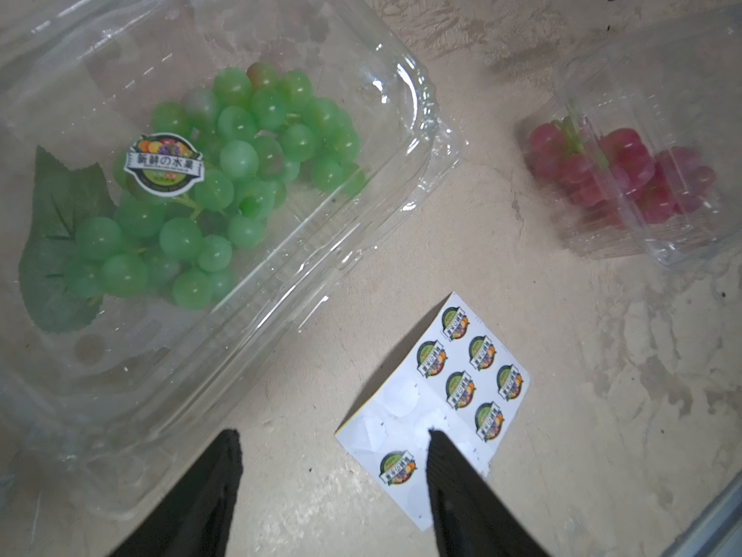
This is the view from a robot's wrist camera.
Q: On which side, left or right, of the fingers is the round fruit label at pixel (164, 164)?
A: Left.
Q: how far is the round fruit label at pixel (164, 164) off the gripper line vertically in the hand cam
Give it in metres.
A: 0.070 m up.
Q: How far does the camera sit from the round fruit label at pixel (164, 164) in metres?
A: 0.107 m.
